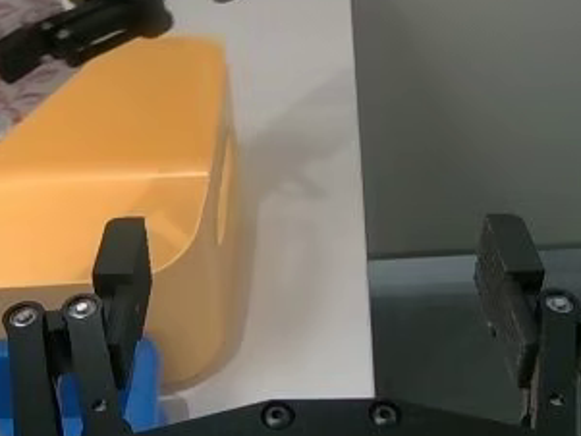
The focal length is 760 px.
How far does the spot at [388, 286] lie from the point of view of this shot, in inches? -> 51.5 inches
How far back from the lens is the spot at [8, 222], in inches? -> 21.5 inches
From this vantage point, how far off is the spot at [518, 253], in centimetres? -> 16.5 centimetres
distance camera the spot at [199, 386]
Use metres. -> 0.454 metres
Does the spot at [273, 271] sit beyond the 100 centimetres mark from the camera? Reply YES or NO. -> NO
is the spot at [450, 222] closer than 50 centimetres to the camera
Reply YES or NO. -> NO
